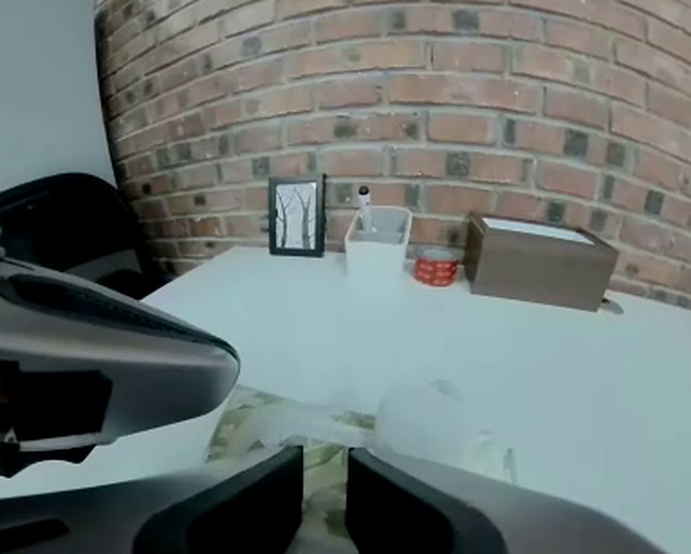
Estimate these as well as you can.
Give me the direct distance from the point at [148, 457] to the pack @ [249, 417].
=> Around 12.6cm.
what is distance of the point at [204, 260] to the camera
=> Roughly 64.9cm from the viewpoint.
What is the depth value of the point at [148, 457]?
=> Looks like 15.3cm.
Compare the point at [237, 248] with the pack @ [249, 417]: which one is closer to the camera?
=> The pack @ [249, 417] is closest.
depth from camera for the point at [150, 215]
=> 63.7cm.
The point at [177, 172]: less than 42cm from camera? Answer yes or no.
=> No
